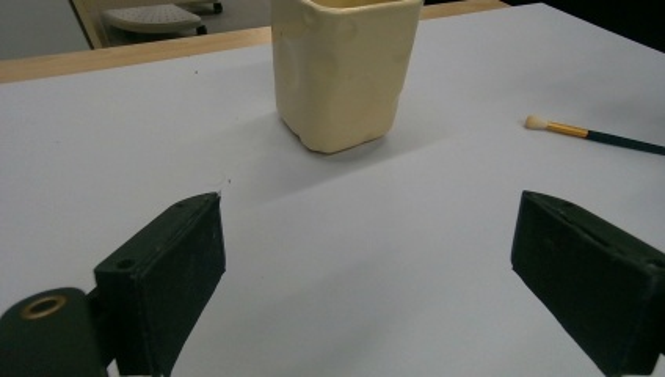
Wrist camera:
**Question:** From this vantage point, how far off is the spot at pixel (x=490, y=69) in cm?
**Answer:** 39.5

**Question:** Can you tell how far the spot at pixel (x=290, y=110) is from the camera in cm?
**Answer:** 26.0

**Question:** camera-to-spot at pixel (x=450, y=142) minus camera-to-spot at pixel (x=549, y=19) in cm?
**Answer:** -24.0

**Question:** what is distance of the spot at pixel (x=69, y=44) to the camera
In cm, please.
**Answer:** 109.3

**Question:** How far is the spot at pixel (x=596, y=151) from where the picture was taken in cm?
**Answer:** 29.9

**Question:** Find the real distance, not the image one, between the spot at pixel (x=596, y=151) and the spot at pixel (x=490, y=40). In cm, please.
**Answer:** 23.2

